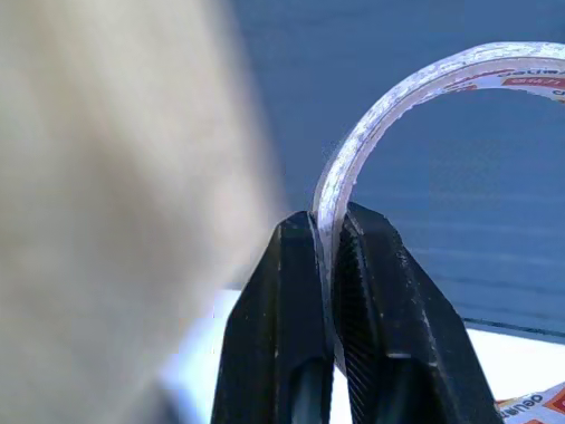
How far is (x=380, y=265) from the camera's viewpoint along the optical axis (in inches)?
2.72

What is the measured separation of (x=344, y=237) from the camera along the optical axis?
79 millimetres

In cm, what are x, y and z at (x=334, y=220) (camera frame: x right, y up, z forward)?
(1.0, -0.1, 8.3)

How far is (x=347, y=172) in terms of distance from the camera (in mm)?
84

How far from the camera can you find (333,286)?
0.264ft

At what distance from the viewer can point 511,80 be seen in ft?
0.298

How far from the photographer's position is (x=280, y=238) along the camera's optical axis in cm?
7.5

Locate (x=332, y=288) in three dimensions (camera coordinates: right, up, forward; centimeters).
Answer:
(0.9, -1.4, 8.0)

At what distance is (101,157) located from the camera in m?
0.226

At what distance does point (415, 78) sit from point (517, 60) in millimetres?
21

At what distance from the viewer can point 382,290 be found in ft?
0.214

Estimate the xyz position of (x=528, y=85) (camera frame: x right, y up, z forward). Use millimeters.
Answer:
(53, 27, 93)

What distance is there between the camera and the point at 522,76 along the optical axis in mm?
90
